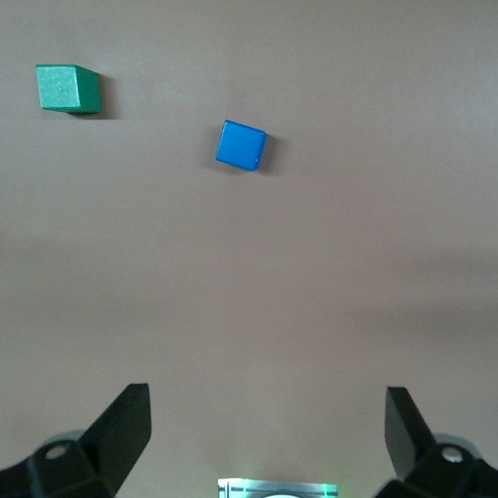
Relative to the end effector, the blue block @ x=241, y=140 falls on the left.
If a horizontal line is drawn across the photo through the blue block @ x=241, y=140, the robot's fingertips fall below it.
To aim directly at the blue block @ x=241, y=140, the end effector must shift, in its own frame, up.
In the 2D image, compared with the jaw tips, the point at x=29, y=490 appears lower.
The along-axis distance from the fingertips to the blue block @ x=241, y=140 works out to 13.3 inches.
